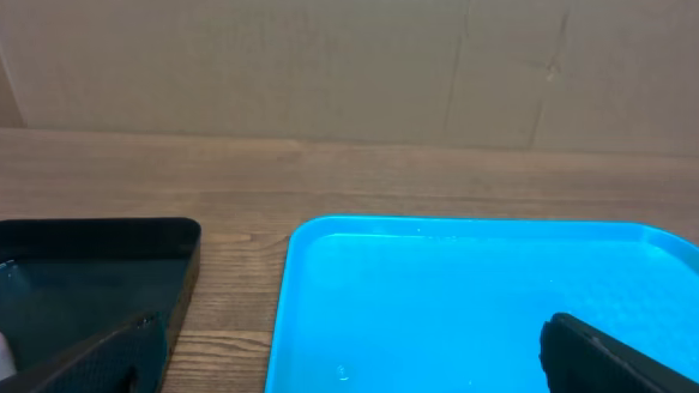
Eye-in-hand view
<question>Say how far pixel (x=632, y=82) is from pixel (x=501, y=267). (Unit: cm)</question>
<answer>Looks like 43.1 cm.</answer>
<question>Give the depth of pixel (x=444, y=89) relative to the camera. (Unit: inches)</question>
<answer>About 23.0 in from the camera.</answer>
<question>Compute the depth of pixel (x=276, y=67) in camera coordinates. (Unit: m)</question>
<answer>Approximately 0.564 m.</answer>
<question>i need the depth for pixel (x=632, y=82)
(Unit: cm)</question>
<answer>The camera is 58.0 cm from pixel (x=632, y=82).</answer>
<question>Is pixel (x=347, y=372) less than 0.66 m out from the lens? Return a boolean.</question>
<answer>True</answer>
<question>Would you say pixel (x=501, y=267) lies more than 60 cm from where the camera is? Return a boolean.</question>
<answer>False</answer>
